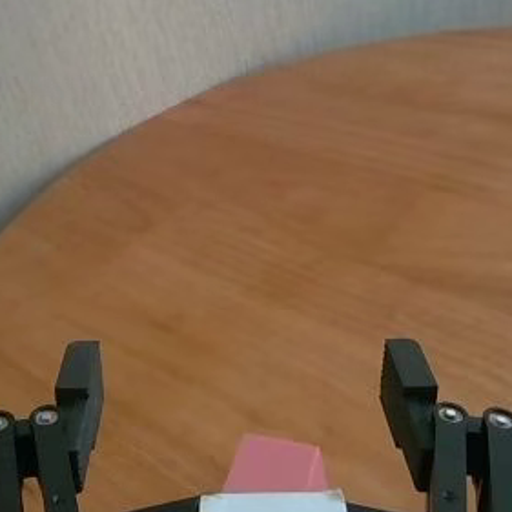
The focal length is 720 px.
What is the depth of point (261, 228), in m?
0.427
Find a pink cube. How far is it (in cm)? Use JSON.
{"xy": [279, 465], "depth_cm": 25.8}
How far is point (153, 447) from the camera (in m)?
0.314
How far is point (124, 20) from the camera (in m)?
0.537
